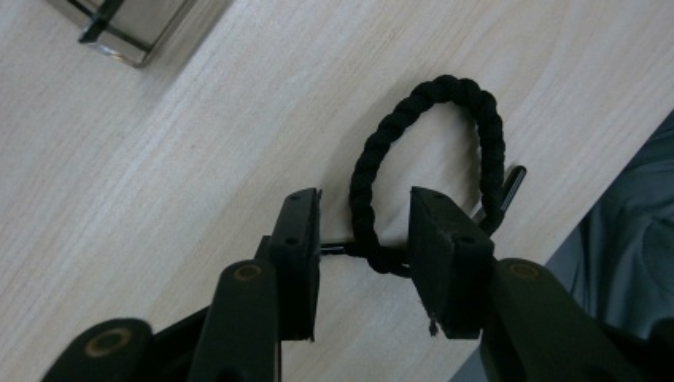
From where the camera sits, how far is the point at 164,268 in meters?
0.119

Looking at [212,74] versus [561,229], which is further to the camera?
[561,229]

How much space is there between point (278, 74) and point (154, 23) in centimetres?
4.0

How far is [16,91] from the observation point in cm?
10.6

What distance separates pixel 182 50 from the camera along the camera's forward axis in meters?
0.109

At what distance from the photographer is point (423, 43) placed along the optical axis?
0.117 metres

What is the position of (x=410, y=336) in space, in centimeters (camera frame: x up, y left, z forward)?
(-5.6, -2.8, 13.3)

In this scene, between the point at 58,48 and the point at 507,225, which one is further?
the point at 507,225

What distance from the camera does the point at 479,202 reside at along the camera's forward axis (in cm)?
12.8

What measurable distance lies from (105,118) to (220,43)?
0.144ft

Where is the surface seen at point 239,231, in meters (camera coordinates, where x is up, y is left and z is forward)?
(-0.014, 0.034, 0.120)

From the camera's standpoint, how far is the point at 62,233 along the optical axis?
0.372ft

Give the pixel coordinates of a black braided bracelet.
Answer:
(484, 120)

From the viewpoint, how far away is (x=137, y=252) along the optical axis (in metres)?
0.117

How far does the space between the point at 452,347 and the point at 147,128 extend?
0.449 feet

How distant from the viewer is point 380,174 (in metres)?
0.122
